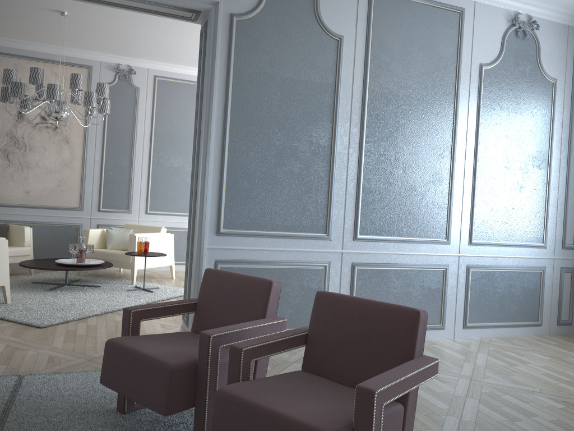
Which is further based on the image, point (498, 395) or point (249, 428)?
point (498, 395)

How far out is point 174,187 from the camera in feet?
22.0

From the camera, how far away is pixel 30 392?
2321mm

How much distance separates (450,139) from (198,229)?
2.07 meters

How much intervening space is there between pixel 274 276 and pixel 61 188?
13.2ft

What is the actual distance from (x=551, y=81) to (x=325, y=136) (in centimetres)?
217

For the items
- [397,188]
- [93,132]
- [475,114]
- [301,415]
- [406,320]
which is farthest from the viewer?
[93,132]

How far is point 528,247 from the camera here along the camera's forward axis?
13.7 feet

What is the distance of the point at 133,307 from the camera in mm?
2201

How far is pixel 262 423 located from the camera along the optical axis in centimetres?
145

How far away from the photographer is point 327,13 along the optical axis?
3.46 meters

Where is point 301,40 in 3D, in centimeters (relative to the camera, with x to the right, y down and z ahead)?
(10, -114, 340)

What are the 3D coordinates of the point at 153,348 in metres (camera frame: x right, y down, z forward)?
(-0.53, 0.56, 1.96)

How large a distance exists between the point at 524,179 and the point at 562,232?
62 centimetres

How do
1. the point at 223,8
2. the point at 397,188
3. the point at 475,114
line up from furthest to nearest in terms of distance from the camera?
the point at 475,114, the point at 397,188, the point at 223,8

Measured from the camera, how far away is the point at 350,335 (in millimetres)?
1836

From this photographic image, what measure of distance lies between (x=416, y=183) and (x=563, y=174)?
1.50 meters

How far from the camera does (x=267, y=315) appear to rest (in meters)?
2.16

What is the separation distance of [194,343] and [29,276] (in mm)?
4161

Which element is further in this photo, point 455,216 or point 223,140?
point 455,216

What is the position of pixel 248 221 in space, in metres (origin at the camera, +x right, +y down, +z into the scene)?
(-0.25, 0.10, 3.30)

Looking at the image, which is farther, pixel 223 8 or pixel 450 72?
pixel 450 72

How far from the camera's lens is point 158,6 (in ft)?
10.4
